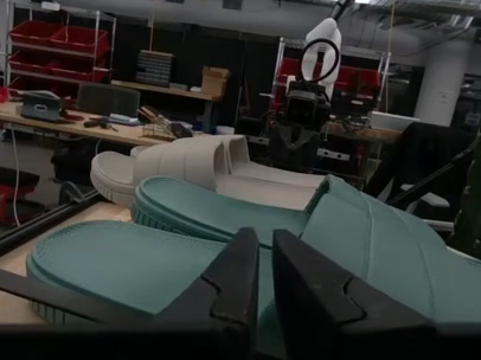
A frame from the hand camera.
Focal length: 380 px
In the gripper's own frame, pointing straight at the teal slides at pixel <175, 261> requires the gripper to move down.
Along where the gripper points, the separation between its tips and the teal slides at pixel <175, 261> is 0.068 metres.
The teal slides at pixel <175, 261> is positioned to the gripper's left.
